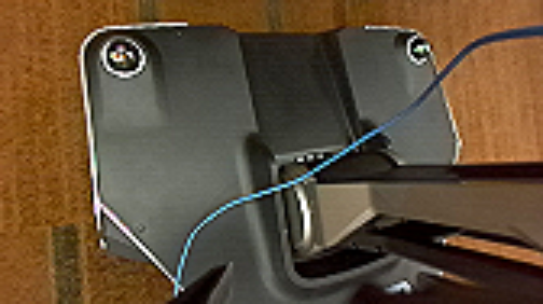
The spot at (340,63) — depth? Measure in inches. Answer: 21.4 inches
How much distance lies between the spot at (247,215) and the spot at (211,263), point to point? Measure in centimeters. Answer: 7.7 centimeters
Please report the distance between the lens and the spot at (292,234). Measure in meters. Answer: 0.383 meters
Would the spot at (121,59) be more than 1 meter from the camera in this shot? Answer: no
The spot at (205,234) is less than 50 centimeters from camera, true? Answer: yes
